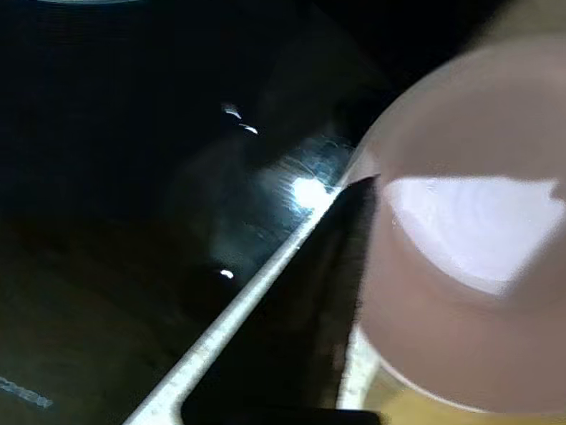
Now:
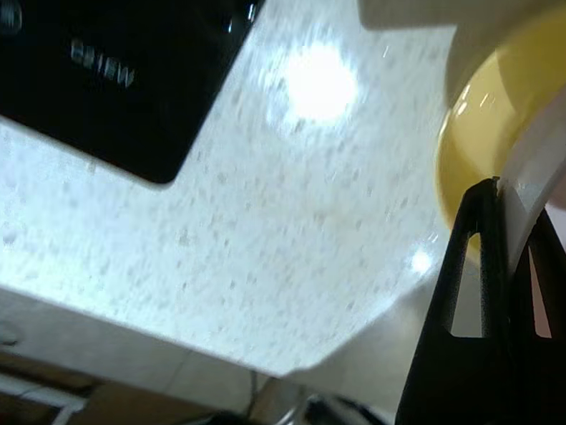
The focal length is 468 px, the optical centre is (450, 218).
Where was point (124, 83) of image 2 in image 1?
[43, 406]
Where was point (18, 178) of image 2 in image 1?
out of view
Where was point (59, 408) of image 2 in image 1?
out of view
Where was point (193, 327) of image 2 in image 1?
out of view
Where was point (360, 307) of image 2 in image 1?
out of view
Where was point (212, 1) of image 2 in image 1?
[146, 346]
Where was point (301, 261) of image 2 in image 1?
out of view
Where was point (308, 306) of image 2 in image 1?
out of view
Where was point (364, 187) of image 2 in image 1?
out of view
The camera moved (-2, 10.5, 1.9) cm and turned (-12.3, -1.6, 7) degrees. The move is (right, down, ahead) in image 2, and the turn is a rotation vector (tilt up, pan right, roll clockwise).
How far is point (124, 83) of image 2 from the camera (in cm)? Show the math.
In image 1: (43, 406)
Lens distortion: small
Corrected for the turn = (43, 406) rotated by (12.3, 1.6, -7) degrees = (109, 337)
Parallax in y = 337 - 83 = 254 px
Pixels from centre = 337 - 218 = 119 px
Depth = (focal length * move down - pixels from centre * move ahead) / parallax = (468 * 10.5 - 119 * 1.9) / 254 = (4914 - 226.1) / 254 = 4687.9 / 254 = 18.5 cm
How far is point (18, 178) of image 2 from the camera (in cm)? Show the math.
In image 1: out of view, so can't triangulate
Estimated depth: about 20.6 cm
